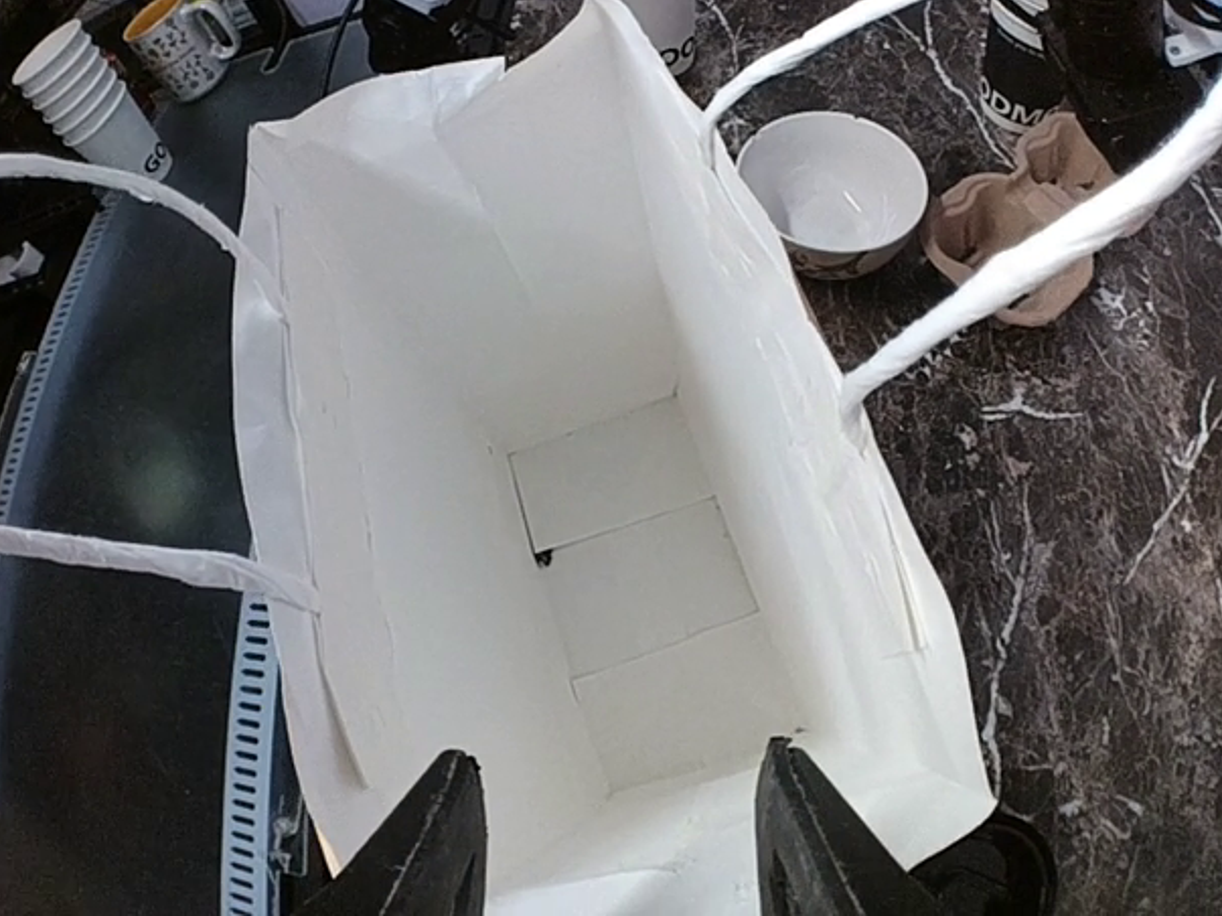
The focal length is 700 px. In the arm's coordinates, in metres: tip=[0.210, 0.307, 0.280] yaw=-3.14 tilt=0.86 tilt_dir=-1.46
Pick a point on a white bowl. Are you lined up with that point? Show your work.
White bowl: at (831, 187)
Where the gripper would land if lowered vertically: (693, 732)
Offset right in the picture ≈ 0.108 m
Offset up in the picture ≈ 0.324 m
Picture right, in the arm's axes = (cos(yaw), sin(yaw)) = (cos(-3.14), sin(-3.14)) = (-1.000, -0.002)
Picture up, in the arm's axes = (-sin(yaw), cos(yaw)) = (0.002, -1.000)
Move = offset right * picture right + offset up * picture up = 0.108 * (-1.000, -0.002) + 0.324 * (0.002, -1.000) = (-0.107, -0.324) m
Target = tip + move = (0.210, 0.307) + (-0.107, -0.324) = (0.103, -0.017) m
Distance to move = sqrt((-0.107)^2 + (-0.324)^2) = 0.341 m
Lined up (within 0.02 m)? 0.341 >= 0.02, so no
